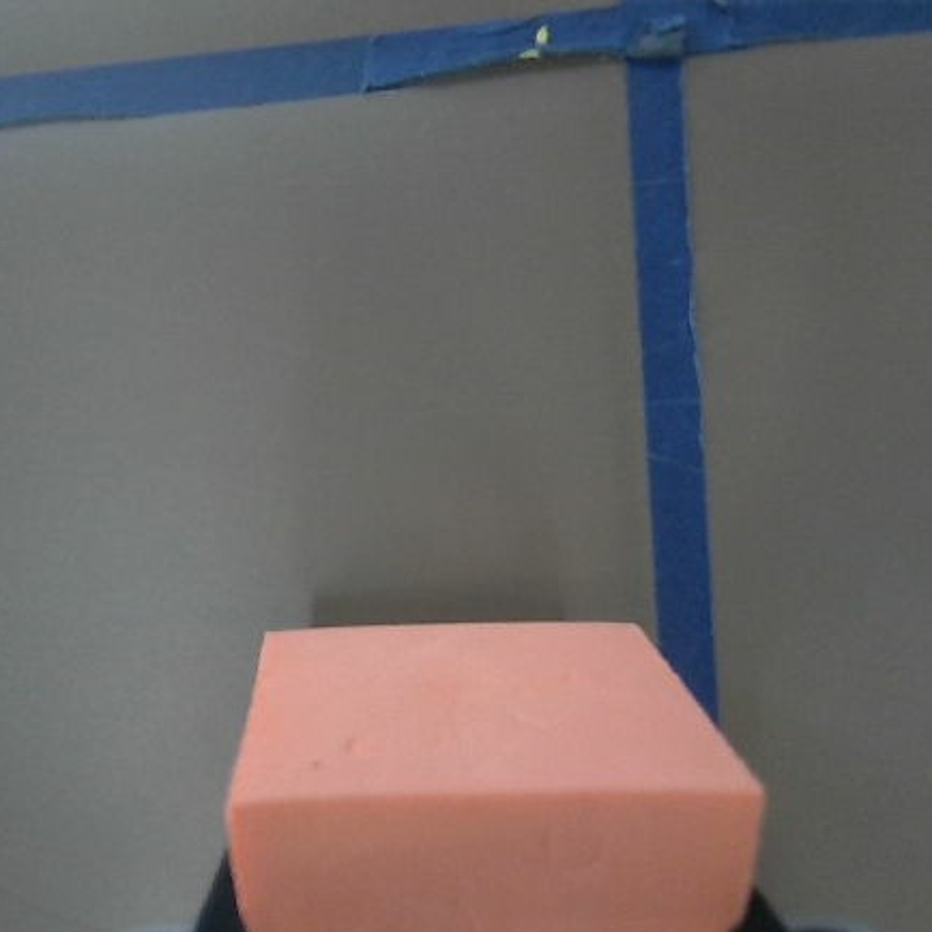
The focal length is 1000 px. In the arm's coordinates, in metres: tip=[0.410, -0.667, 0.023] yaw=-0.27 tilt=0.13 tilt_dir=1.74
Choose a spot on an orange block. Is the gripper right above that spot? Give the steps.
Orange block: pixel (494, 819)
Spot straight below the gripper: (465, 860)
Offset right in the picture ~ 0.003 m
Offset up in the picture ~ 0.022 m
Picture right, in the arm's axes = (cos(yaw), sin(yaw)) = (cos(-0.27), sin(-0.27)) = (0.964, -0.267)
Picture up, in the arm's axes = (-sin(yaw), cos(yaw)) = (0.267, 0.964)
Move = offset right * picture right + offset up * picture up = 0.003 * (0.964, -0.267) + 0.022 * (0.267, 0.964) = (0.009, 0.020) m
Goal = tip + move = (0.410, -0.667) + (0.009, 0.020) = (0.419, -0.647) m
Length of the move = sqrt(0.009**2 + 0.020**2) = 0.022 m
Lined up (within 0.02 m)? 0.022 >= 0.02, so no
